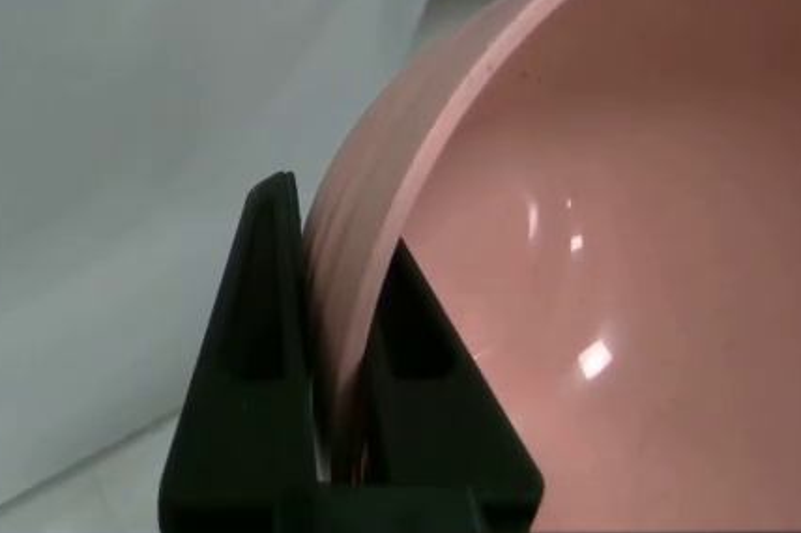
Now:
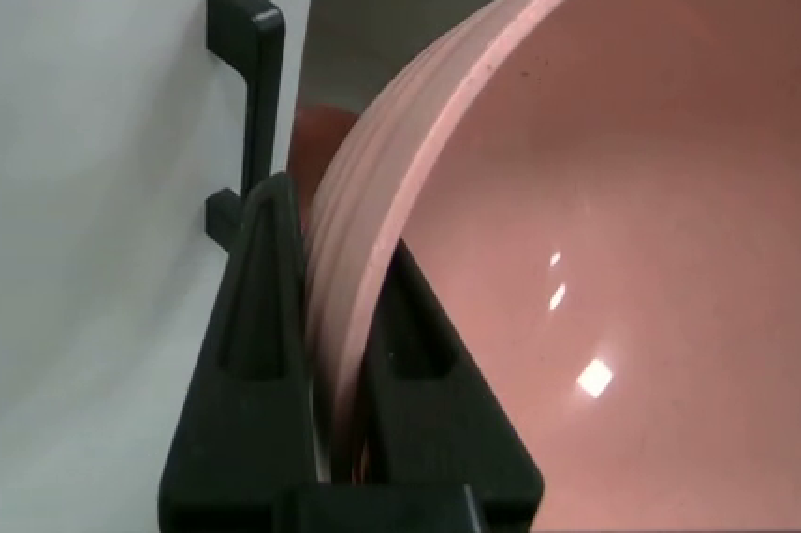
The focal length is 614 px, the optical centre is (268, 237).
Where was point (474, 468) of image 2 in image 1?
on the gripper
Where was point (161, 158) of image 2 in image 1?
out of view
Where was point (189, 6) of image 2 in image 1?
out of view
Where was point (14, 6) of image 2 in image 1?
out of view
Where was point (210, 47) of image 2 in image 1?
out of view
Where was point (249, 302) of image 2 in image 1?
on the gripper
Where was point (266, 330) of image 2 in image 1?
on the gripper
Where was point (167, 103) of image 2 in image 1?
out of view
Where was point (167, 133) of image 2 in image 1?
out of view
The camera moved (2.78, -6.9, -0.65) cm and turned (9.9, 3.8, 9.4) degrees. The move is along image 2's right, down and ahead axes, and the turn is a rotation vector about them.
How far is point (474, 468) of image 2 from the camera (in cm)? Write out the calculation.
Match in image 1: it moves with the camera, so can't triangulate
Estimated depth: about 6.6 cm
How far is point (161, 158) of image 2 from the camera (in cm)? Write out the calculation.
Match in image 1: out of view, so can't triangulate
Estimated depth: about 20.2 cm
